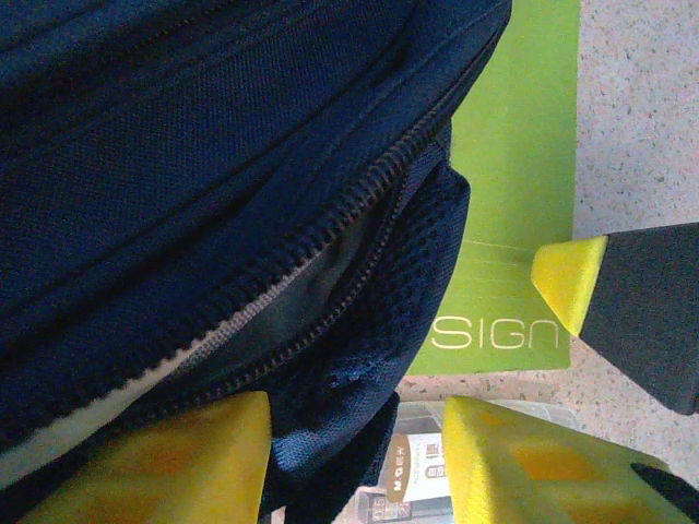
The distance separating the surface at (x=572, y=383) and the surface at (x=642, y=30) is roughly 21.3 centimeters.
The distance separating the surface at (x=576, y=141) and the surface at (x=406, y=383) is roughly 15.5 centimeters.
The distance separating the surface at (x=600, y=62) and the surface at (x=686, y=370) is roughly 18.3 centimeters.
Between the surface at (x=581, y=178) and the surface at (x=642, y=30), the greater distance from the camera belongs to the surface at (x=642, y=30).
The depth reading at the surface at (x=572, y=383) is 20.7 centimeters.
